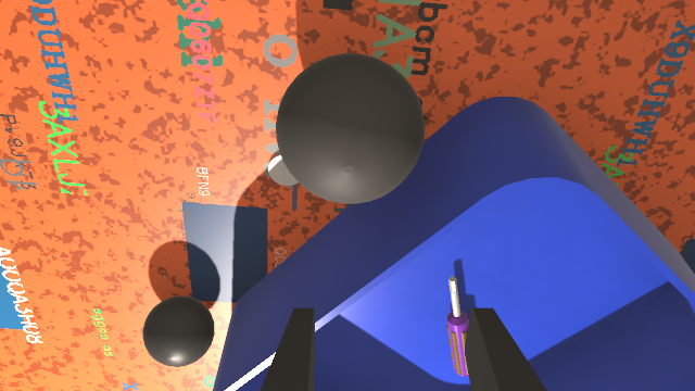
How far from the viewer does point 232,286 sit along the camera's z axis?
35.5 centimetres

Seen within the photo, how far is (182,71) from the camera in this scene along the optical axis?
27.2cm

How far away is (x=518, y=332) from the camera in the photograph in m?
0.371

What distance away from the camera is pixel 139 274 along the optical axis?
0.350m

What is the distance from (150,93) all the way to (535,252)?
233 mm

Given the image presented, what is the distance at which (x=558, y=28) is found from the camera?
0.257 meters

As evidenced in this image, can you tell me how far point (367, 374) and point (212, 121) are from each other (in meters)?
0.217

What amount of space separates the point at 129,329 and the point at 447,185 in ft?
0.830

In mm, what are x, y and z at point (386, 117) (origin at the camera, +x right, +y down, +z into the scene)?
(15, -31, 221)

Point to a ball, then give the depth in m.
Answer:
[350, 128], 0.218 m

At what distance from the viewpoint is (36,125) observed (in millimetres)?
291

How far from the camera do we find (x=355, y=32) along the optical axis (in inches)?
10.22

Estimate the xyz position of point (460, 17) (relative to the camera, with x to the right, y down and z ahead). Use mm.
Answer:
(52, -81, 255)

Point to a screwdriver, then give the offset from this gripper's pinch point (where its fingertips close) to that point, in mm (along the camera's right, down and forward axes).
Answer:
(457, 330), offset (60, 58, 235)

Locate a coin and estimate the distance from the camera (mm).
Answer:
(280, 172), 302 mm

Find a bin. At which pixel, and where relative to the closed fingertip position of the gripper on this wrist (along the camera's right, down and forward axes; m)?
(494, 259), offset (0.079, 0.011, 0.218)

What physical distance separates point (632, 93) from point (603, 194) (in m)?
0.073

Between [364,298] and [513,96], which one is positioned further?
[364,298]

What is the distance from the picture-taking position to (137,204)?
319mm

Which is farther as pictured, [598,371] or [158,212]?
[598,371]

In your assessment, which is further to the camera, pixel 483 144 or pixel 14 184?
pixel 14 184
